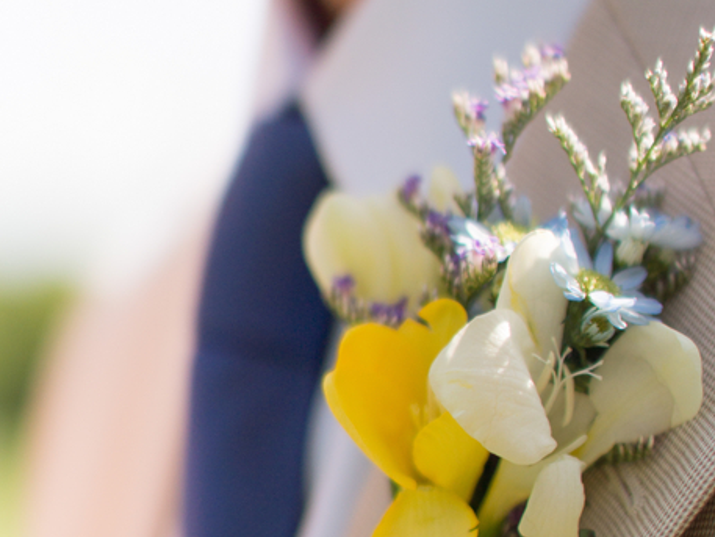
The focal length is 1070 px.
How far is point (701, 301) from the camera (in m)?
0.171
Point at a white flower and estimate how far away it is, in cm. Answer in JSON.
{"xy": [545, 398], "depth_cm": 16.0}
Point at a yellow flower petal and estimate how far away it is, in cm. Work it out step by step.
Location: (390, 384)
Edges: (365, 454), (432, 301)
Span in pixels = √((432 − 365)² + (454 − 301)²) = 167 px
True span ≈ 2.5 cm
Depth = focal length × true span ÷ span in pixels = 1070 × 2.5 ÷ 167 = 16.0 cm
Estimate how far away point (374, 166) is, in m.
0.257
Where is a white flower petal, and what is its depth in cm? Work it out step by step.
Location: (493, 387)
Edges: (470, 321), (523, 462)
Span in pixels = √((523 − 470)² + (462 − 321)²) = 151 px
True span ≈ 2.0 cm
Depth = focal length × true span ÷ span in pixels = 1070 × 2.0 ÷ 151 = 14.2 cm
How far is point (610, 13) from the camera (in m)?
0.202
